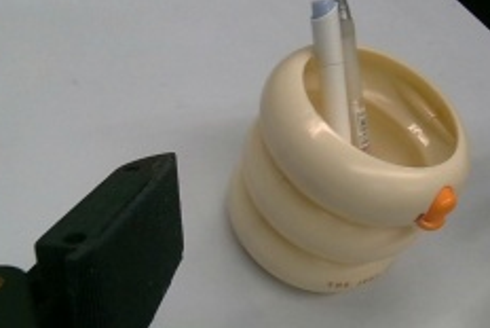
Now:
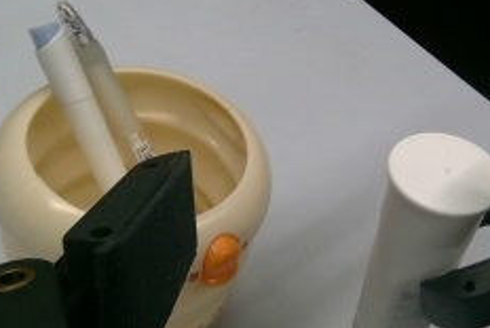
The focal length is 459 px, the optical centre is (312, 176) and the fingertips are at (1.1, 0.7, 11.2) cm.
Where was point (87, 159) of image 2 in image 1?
[327, 113]
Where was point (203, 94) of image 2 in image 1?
[413, 75]
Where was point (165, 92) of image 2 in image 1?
[374, 72]
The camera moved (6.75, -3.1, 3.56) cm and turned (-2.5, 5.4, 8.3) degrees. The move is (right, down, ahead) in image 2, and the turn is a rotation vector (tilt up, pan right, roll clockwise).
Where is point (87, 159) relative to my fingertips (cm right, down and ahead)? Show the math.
Same point in image 1: (327, 113)
Lens distortion: small
With the camera's turn undone = (327, 113) rotated by (2.5, -5.4, -8.3) degrees = (273, 94)
Disparity in x = 273 − 87 = 186 px
Pixels from centre = 273 − 312 = -39 px
Depth = (focal length × move right − pixels from centre × move ahead) ÷ disparity = (459 × 6.75 − (-39) × 3.56) ÷ 186 = (3098.25 − (-138.84)) ÷ 186 = 3237.09 ÷ 186 = 17.4 cm
Right of the camera = (x − centre x) × depth ÷ focal length = (87 − 312) × 17.4 ÷ 459 = -8.5 cm
Down from the camera = (y − centre y) × depth ÷ focal length = (159 − 176) × 17.4 ÷ 459 = -0.6 cm
From the fingertips = (right, down, depth) − fingertips = (-8.5, -0.6, 17.4) − (1.1, 0.7, 11.2) = (-9.6, -1.3, 6.2) cm
Is that point where the fingertips would close? no
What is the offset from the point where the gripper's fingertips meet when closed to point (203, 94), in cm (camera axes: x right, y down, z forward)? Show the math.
Same point in image 1: (413, 75)
Lens distortion: small
With the camera's turn undone = (413, 75) rotated by (2.5, -5.4, -8.3) degrees = (353, 45)
Disparity in x = 353 − 203 = 150 px
Pixels from centre = 353 − 312 = 41 px
Depth = (focal length × move right − pixels from centre × move ahead) ÷ disparity = (459 × 6.75 − 41 × 3.56) ÷ 150 = (3098.25 − 145.96) ÷ 150 = 2952.29 ÷ 150 = 19.7 cm
Right of the camera = (x − centre x) × depth ÷ focal length = (203 − 312) × 19.7 ÷ 459 = -4.7 cm
Down from the camera = (y − centre y) × depth ÷ focal length = (94 − 176) × 19.7 ÷ 459 = -3.5 cm
From the fingertips = (right, down, depth) − fingertips = (-4.7, -3.5, 19.7) − (1.1, 0.7, 11.2) = (-5.8, -4.2, 8.5) cm
Is that point where the fingertips would close? no
